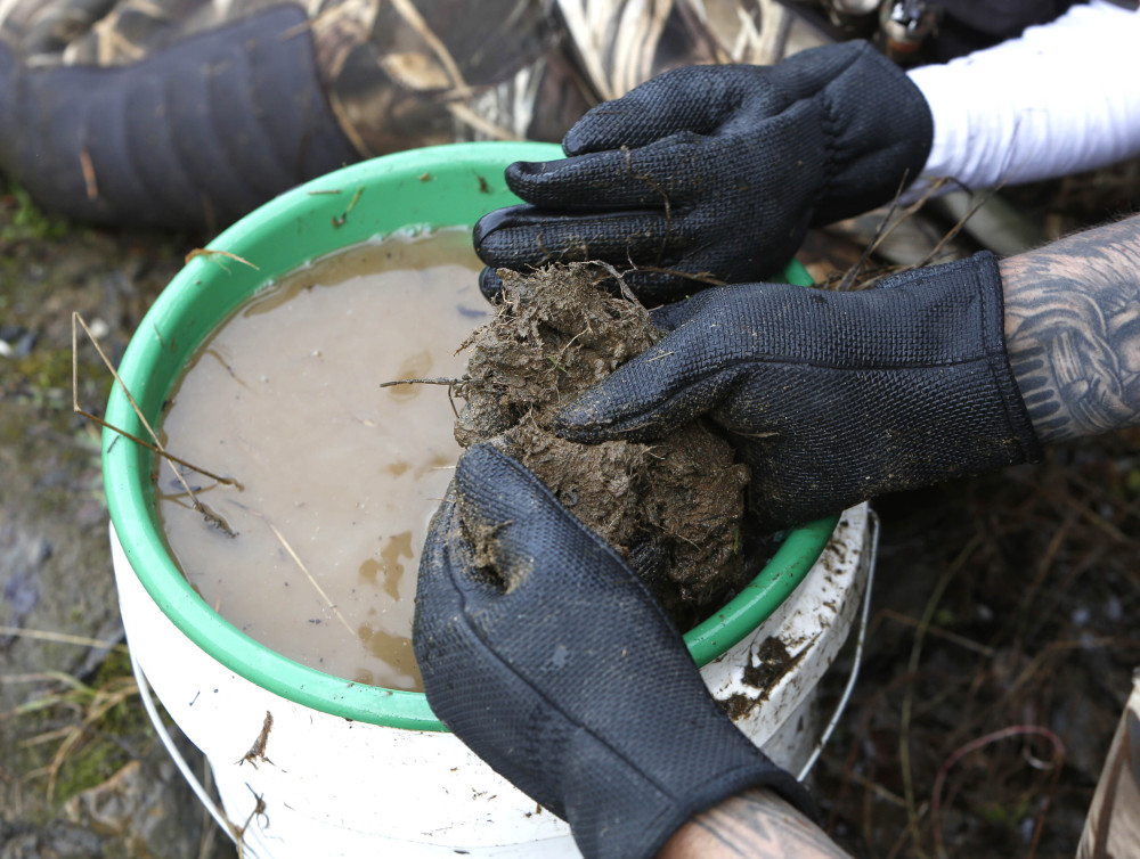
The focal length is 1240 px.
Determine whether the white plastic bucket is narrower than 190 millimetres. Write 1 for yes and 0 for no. 0
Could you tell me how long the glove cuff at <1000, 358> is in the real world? About 81 millimetres.
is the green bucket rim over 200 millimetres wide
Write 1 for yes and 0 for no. 1
